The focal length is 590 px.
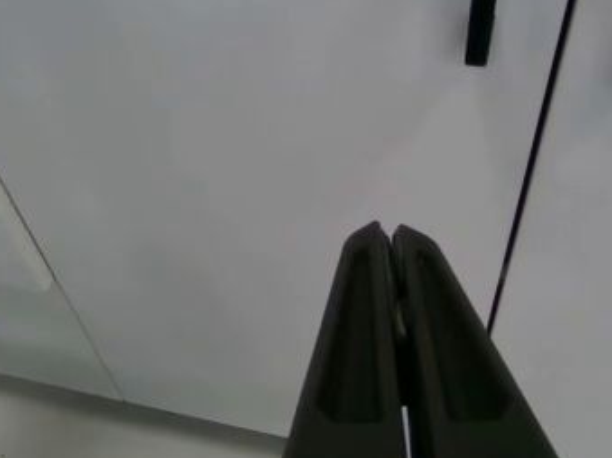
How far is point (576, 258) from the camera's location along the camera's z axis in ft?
1.156

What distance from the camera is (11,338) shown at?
68.3 centimetres

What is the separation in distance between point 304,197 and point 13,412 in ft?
2.107

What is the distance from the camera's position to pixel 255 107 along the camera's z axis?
0.353m

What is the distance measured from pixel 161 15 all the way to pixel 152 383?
1.434 feet

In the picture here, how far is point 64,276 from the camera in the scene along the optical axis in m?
0.556

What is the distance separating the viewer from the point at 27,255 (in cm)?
54.8

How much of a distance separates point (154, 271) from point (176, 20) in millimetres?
233

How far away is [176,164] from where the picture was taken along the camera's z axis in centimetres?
40.7

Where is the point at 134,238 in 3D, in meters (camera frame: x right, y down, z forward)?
(-0.137, 0.009, 0.480)

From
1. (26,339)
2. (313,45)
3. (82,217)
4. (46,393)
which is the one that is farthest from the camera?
(46,393)

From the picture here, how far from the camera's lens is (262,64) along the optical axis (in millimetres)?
331

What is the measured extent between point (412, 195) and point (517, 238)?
0.071 meters

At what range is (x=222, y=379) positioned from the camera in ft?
1.944

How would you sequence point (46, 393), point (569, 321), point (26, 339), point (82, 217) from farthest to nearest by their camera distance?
point (46, 393) → point (26, 339) → point (82, 217) → point (569, 321)

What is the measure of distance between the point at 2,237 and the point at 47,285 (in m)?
0.065

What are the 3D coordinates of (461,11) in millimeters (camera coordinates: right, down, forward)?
(73, -102, 277)

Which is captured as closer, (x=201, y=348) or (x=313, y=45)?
(x=313, y=45)

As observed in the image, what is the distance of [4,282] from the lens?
0.598 m

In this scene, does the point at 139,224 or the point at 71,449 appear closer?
the point at 139,224

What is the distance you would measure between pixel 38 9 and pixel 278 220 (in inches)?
7.46

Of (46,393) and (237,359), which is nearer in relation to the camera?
(237,359)

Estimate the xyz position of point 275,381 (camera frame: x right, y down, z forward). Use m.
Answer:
(-0.030, 0.148, 0.563)
